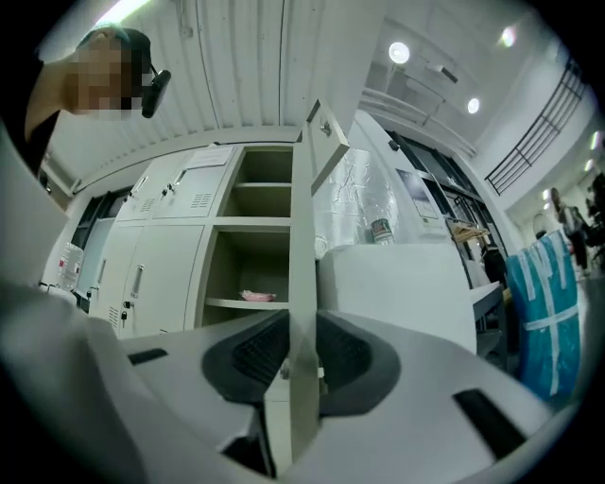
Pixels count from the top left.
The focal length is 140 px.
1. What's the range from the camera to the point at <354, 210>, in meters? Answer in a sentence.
Looking through the camera, the point at <354, 210> is about 0.54 m away.
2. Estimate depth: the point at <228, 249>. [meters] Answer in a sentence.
Seen from the camera, the point at <228, 249> lies at a depth of 0.52 m.
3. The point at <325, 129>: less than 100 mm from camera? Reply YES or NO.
NO
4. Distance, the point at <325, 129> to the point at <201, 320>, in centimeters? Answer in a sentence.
Going straight from the point at <325, 129> to the point at <201, 320> covers 60 cm.
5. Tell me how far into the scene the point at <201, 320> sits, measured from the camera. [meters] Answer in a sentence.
The distance between the lens and the point at <201, 320> is 0.30 m.
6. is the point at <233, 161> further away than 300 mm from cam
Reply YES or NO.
YES
